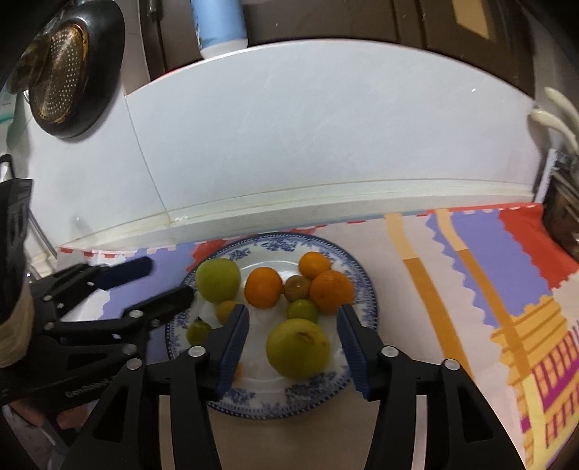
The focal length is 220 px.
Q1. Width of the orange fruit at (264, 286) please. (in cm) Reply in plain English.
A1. For the orange fruit at (264, 286), the width is 3.5 cm.

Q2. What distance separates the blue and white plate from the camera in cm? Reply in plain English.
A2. Along the camera's viewing axis, the blue and white plate is 15.0 cm out.

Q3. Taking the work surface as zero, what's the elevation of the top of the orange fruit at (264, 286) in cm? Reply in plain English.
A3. The top of the orange fruit at (264, 286) is 3.5 cm above the work surface.

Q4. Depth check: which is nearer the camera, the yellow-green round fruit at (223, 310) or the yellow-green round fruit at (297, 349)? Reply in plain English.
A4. Between the yellow-green round fruit at (223, 310) and the yellow-green round fruit at (297, 349), the one closer to the camera is the yellow-green round fruit at (297, 349).

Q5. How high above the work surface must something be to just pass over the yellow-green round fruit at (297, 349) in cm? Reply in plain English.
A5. Measured up from the work surface, the highest point of the yellow-green round fruit at (297, 349) is at 5.0 cm.

